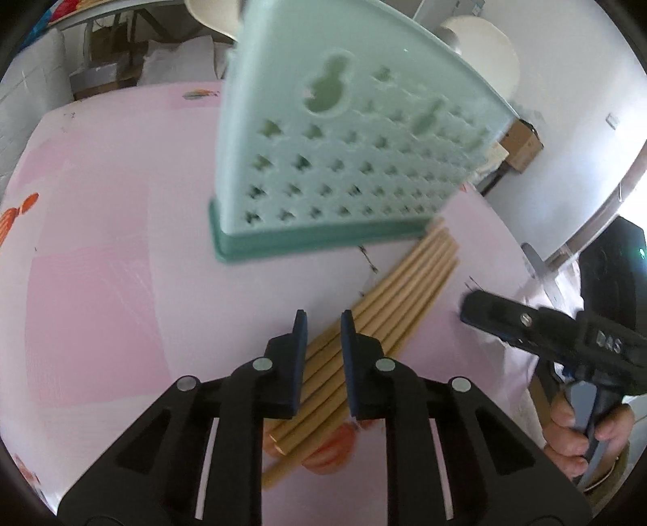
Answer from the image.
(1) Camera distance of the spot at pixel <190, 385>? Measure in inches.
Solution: 2.6 in
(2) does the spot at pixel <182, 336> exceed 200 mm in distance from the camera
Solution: no
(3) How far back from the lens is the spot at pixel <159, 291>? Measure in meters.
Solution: 0.107 m
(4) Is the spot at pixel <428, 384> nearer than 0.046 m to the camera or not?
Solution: no
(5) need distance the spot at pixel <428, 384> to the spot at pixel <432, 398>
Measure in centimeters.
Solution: 0.6 cm
